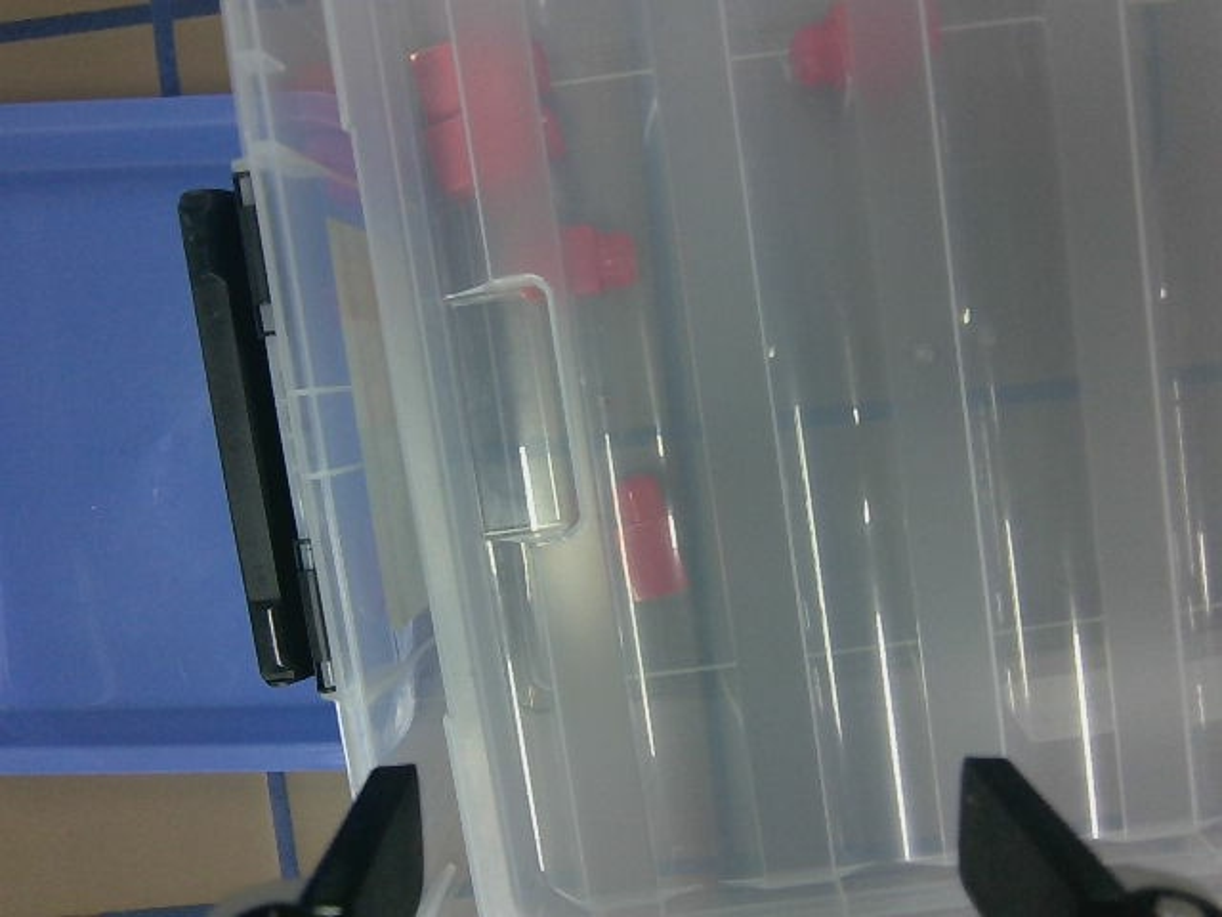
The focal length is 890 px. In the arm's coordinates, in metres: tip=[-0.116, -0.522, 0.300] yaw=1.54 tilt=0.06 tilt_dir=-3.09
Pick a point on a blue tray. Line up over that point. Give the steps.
Blue tray: pixel (128, 673)
Going straight down, the gripper lands at: (647, 540)
Error right in the image ≈ -0.278 m
Error up in the image ≈ -0.069 m
Image right, in the arm's axes = (cos(yaw), sin(yaw)) = (cos(1.54), sin(1.54)) = (0.031, 1.000)
Image up, in the arm's axes = (-sin(yaw), cos(yaw)) = (-1.000, 0.031)
Move = error right × image right + error up × image up = -0.278 × (0.031, 1.000) + (-0.069) × (-1.000, 0.031) = (0.060, -0.280) m
Goal = tip + move = (-0.116, -0.522) + (0.060, -0.280) = (-0.056, -0.802) m
Length of the move = √(0.060² + (-0.280)²) = 0.286 m
Lined up before the move (within 0.02 m)? 0.286 ≥ 0.02, so no
